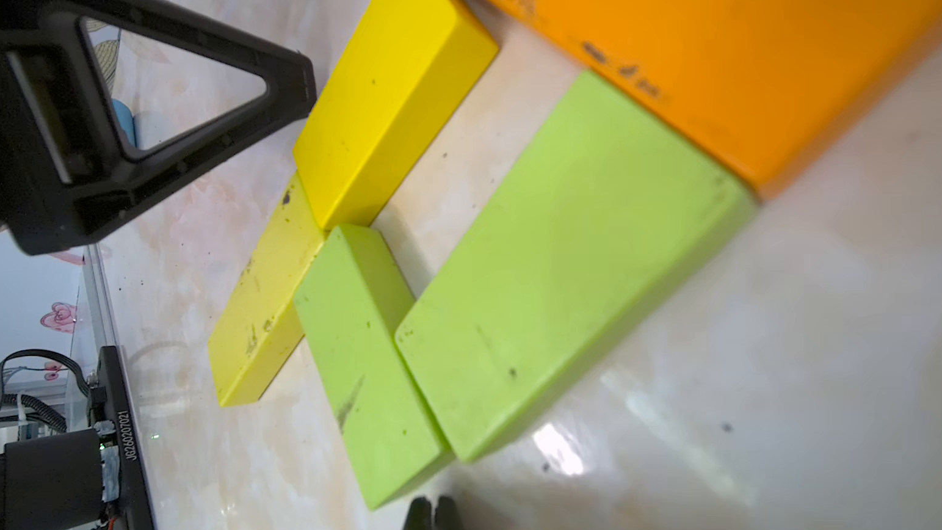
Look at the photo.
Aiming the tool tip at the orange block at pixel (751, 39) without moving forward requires 3.7 centimeters right and 9.2 centimeters up.
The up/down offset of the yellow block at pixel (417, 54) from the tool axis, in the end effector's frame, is 9.2 centimeters up.
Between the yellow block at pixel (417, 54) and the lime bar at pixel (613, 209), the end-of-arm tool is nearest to the lime bar.
